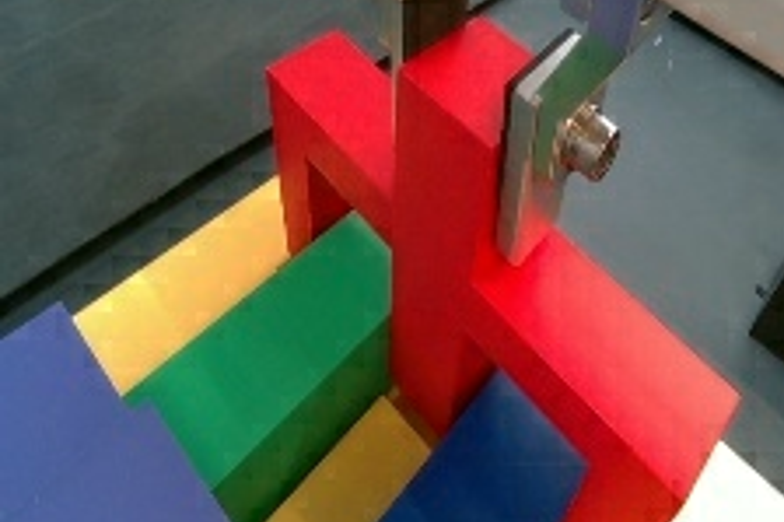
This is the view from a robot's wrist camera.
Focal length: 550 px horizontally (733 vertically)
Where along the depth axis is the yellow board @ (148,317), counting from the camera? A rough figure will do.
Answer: 8 in.
